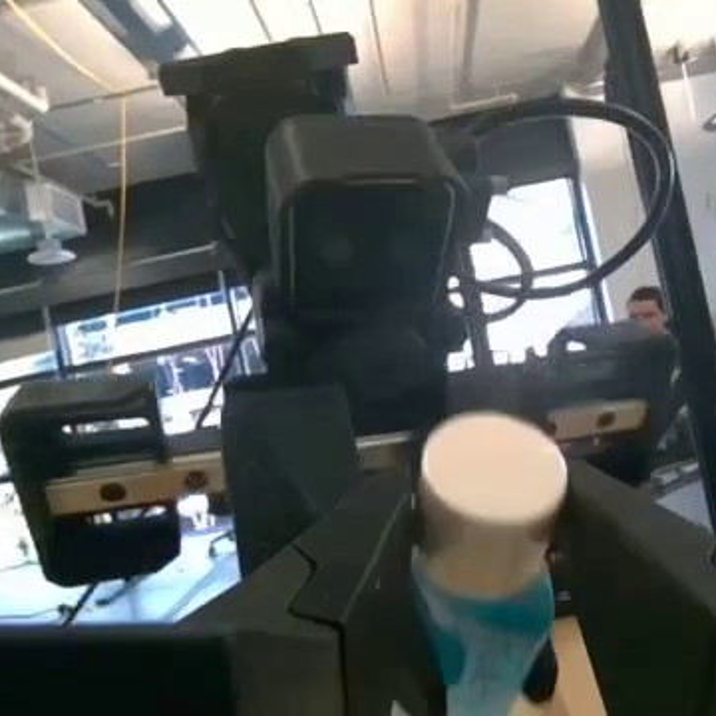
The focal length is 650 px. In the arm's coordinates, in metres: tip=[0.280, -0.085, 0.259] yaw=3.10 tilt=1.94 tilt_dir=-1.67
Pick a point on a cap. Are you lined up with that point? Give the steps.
Cap: pixel (492, 474)
Where the gripper would land if lowered vertically: (518, 632)
Offset right in the picture: about 0.000 m
Offset up in the picture: about -0.016 m (measured parallel to the ground, though from here the point appears above the landing spot)
Picture right, in the arm's axes = (cos(yaw), sin(yaw)) = (cos(3.10), sin(3.10)) = (-0.999, 0.042)
Picture up, in the arm's axes = (-sin(yaw), cos(yaw)) = (-0.042, -0.999)
Move = offset right * picture right + offset up * picture up = 0.000 * (-0.999, 0.042) + (-0.016) * (-0.042, -0.999) = (0.001, 0.016) m
Goal = tip + move = (0.280, -0.085) + (0.001, 0.016) = (0.281, -0.069) m
Length of the move = sqrt(0.001^2 + 0.016^2) = 0.016 m
Lined up (within 0.02 m)? 0.016 < 0.02, so yes
